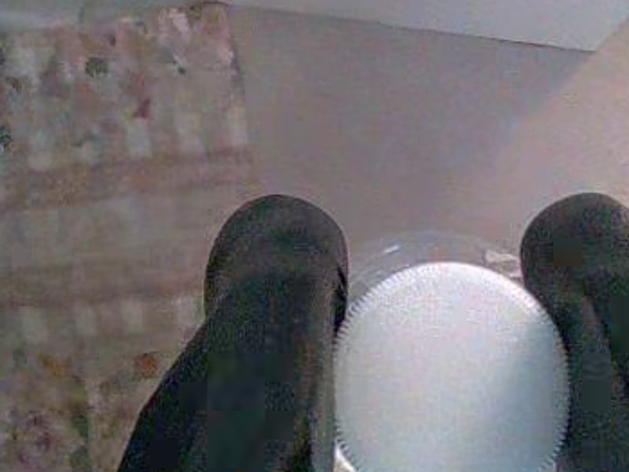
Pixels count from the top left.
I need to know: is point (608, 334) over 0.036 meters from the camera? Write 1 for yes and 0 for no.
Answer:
1
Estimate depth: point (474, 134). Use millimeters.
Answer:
619 millimeters
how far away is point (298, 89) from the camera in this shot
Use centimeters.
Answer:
65.4 centimeters
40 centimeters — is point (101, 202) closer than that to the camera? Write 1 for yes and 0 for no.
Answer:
0
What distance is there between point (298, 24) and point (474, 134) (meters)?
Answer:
0.184 meters
